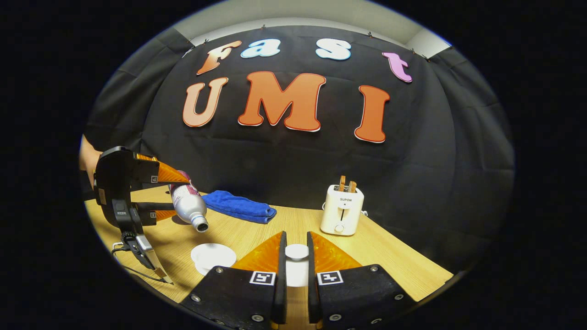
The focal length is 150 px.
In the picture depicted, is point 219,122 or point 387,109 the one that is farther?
point 219,122

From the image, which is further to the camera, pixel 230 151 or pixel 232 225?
pixel 230 151

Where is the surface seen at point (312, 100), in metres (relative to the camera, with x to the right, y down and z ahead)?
(0.074, -0.330, 0.557)

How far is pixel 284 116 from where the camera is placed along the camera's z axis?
0.584 m

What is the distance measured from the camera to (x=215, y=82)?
0.578 m

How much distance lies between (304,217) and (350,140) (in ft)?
1.348

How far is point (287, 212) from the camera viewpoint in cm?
62.7

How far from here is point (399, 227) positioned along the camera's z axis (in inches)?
22.61

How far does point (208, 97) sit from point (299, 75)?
484 millimetres

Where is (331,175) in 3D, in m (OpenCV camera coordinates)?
(0.158, 0.035, 0.615)

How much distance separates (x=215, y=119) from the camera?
0.607 metres

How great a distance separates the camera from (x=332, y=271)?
68mm

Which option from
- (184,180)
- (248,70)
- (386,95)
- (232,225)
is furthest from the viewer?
(248,70)

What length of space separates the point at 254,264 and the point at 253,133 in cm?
60.4

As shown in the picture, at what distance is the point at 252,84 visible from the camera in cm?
57.1

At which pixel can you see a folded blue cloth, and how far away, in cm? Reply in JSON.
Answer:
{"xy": [238, 206], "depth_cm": 54.0}

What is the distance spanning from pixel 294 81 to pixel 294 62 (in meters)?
0.150

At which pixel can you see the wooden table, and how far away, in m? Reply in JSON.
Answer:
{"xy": [395, 257], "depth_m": 0.247}

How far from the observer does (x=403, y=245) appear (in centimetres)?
29.4

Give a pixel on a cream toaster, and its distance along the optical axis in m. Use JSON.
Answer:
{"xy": [341, 209], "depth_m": 0.407}

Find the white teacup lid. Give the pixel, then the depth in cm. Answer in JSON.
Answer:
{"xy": [296, 251], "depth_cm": 10.8}

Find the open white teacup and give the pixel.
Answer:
[213, 254]
